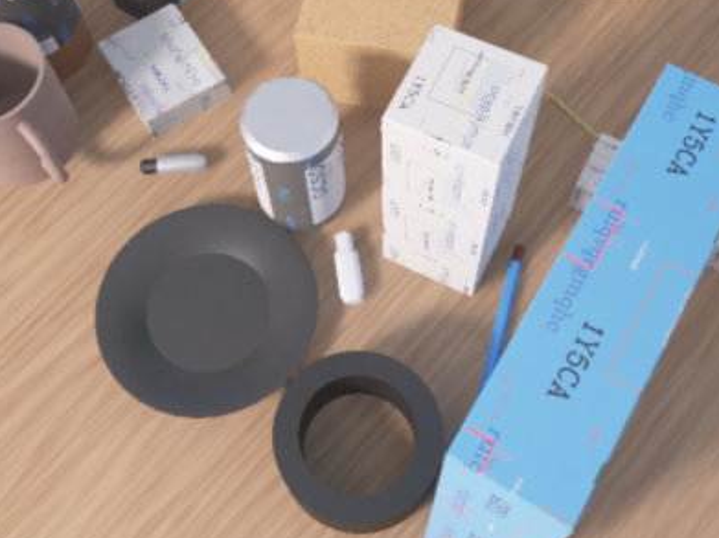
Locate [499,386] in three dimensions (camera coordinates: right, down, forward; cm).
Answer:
(5.4, 4.5, 39.2)

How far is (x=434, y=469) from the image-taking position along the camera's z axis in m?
0.635

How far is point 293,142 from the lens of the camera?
2.096ft

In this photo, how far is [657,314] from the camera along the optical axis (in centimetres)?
40.1

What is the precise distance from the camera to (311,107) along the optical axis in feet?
2.126

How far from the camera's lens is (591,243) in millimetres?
413

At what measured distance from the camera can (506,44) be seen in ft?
2.643

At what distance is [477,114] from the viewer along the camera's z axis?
549 millimetres

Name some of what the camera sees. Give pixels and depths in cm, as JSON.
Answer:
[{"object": "box", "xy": [164, 70], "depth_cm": 77.1}, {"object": "plug", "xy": [348, 270], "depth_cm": 72.2}]

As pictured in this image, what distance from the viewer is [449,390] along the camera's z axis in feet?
2.303
